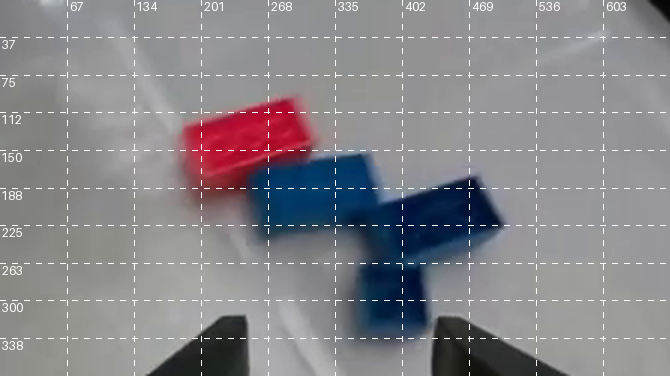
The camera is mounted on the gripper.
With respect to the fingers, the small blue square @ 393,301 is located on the right.
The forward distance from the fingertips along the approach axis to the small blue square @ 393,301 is 18 cm.
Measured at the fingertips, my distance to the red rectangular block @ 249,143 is 24 cm.
